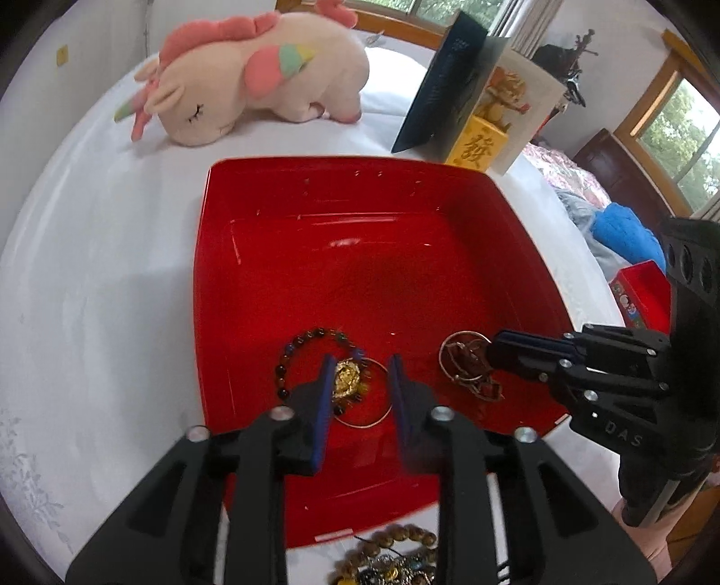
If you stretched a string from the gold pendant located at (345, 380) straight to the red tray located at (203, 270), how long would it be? Roughly 11.0 centimetres.
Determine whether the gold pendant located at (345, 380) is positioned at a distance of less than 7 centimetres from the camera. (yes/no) no
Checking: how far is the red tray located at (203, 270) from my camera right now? Maybe 13.4 centimetres.
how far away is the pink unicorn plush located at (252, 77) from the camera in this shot Close to 18.8 centimetres.
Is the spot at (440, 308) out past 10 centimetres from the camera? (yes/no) yes
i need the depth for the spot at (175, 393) Maybe 14.4 centimetres.
